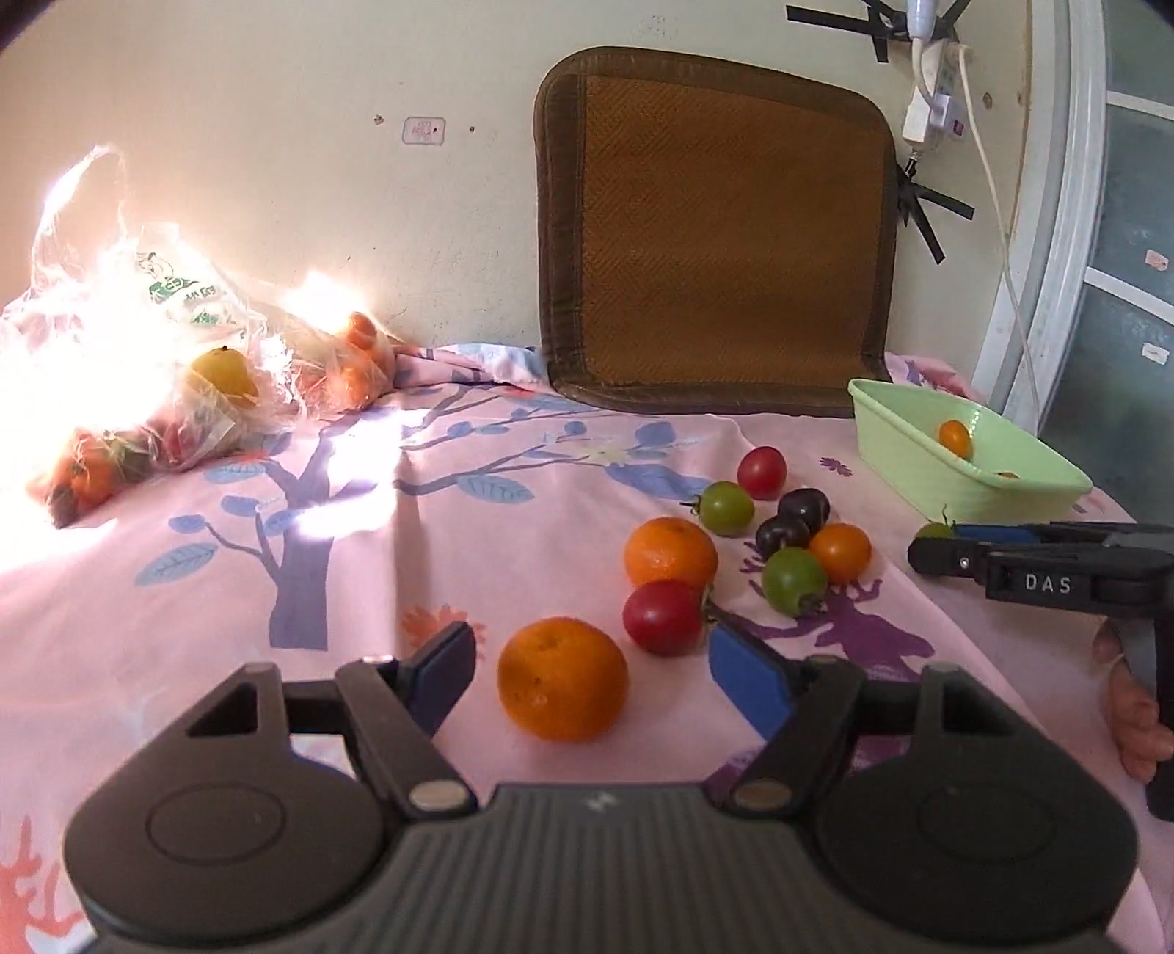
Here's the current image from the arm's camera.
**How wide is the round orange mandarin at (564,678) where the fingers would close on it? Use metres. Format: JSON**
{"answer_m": 0.040}

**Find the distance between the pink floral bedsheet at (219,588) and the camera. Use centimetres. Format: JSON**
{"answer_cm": 18.7}

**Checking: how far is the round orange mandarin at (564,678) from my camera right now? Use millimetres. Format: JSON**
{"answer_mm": 150}

